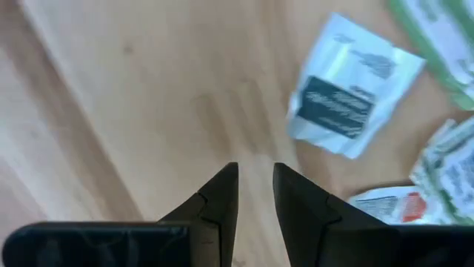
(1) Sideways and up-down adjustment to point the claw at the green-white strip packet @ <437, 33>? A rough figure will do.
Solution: right: 3 inches / up: 2 inches
